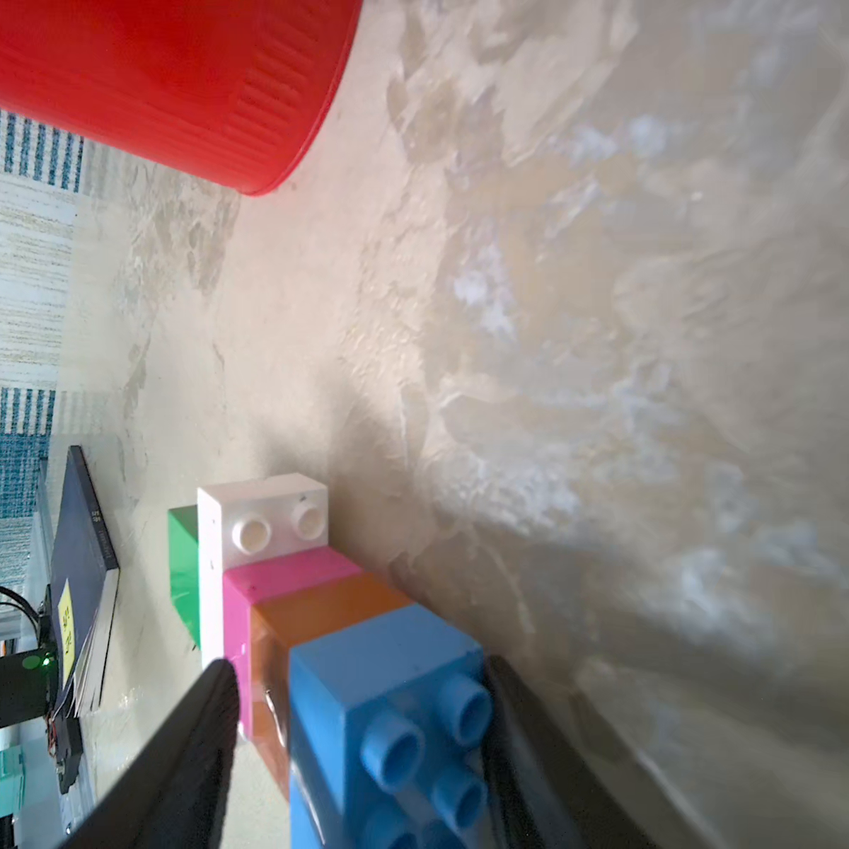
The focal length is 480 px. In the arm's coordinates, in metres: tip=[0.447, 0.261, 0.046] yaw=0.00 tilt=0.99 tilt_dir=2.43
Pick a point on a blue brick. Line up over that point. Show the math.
Blue brick: pixel (390, 702)
Spot straight below the gripper: (359, 693)
Offset right in the picture ≈ 0.017 m
Offset up in the picture ≈ 0.005 m
Picture right, in the arm's axes = (cos(yaw), sin(yaw)) = (cos(0.00), sin(0.00)) = (1.000, 0.000)
Picture up, in the arm's axes = (-sin(yaw), cos(yaw)) = (0.000, 1.000)
Move = offset right × picture right + offset up × picture up = 0.017 × (1.000, 0.000) + 0.005 × (0.000, 1.000) = (0.017, 0.005) m
Target = tip + move = (0.447, 0.261) + (0.017, 0.005) = (0.464, 0.266) m
Length of the move = √(0.017² + 0.005²) = 0.018 m
Lined up to begin with (within 0.02 m)? 0.018 < 0.02, so yes
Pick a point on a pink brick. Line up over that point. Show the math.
Pink brick: pixel (291, 573)
Spot straight below the gripper: (359, 693)
Offset right in the picture ≈ -0.027 m
Offset up in the picture ≈ 0.017 m
Picture right, in the arm's axes = (cos(yaw), sin(yaw)) = (cos(0.00), sin(0.00)) = (1.000, 0.000)
Picture up, in the arm's axes = (-sin(yaw), cos(yaw)) = (0.000, 1.000)
Move = offset right × picture right + offset up × picture up = -0.027 × (1.000, 0.000) + 0.017 × (0.000, 1.000) = (-0.027, 0.017) m
Target = tip + move = (0.447, 0.261) + (-0.027, 0.017) = (0.420, 0.278) m
Length of the move = √((-0.027)² + 0.017²) = 0.032 m
Lined up to begin with (within 0.02 m)? 0.032 ≥ 0.02, so no
